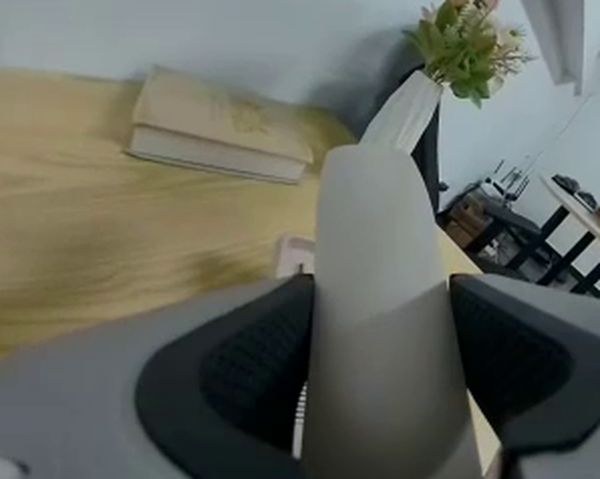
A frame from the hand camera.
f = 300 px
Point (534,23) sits 0.80 m from the camera.
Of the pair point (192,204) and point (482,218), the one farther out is point (482,218).
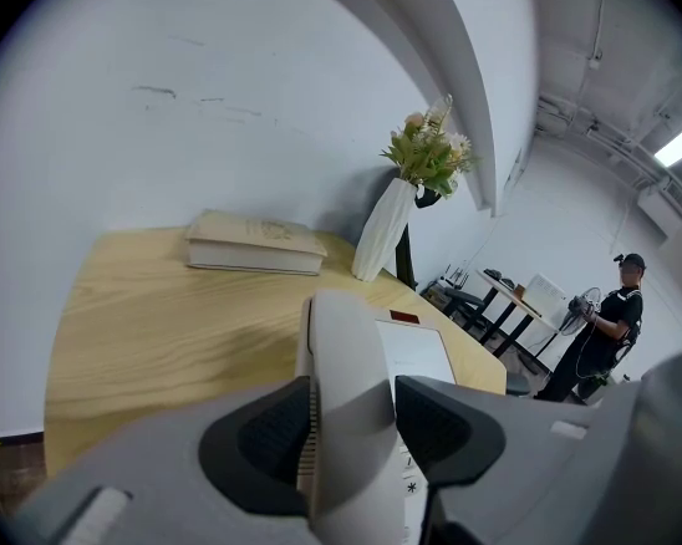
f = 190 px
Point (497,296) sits 2.49 m from the camera.
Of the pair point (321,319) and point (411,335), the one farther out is point (411,335).
